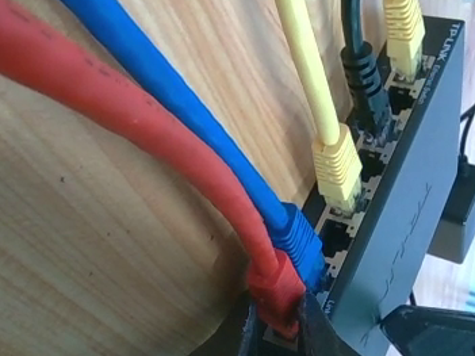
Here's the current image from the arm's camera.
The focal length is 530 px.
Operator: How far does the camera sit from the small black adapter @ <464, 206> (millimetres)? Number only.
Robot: 342
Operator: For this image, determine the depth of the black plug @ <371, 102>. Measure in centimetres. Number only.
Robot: 16.5
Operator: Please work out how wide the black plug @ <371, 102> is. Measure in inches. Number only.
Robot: 0.4
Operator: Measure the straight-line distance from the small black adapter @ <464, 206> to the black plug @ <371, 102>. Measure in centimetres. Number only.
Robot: 20.0
